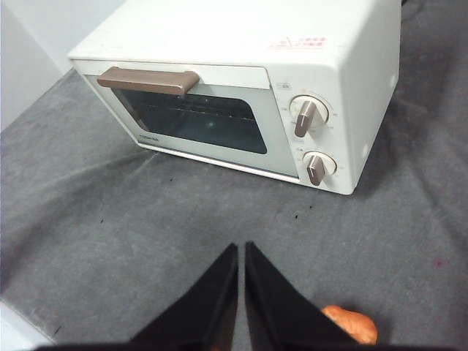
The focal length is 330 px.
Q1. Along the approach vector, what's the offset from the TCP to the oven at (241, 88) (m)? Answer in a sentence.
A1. Measured along the approach axis, the fingertips are short of the oven at (241, 88) by 0.220 m.

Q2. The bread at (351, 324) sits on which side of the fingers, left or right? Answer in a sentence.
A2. With the gripper as reference, the bread at (351, 324) sits to the right.

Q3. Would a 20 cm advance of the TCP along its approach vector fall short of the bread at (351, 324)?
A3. No.

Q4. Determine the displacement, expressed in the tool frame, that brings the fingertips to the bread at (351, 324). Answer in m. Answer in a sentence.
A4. The hand-frame displacement from the fingertips to the bread at (351, 324) is 0.099 m right, 0.161 m down and 0.124 m forward.

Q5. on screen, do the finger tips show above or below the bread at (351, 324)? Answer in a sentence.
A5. The finger tips appear above the bread at (351, 324) in the picture.

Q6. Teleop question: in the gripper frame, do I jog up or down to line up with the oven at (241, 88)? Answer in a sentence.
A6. For pointing at the oven at (241, 88), the required vertical shift in the gripper's frame is up.

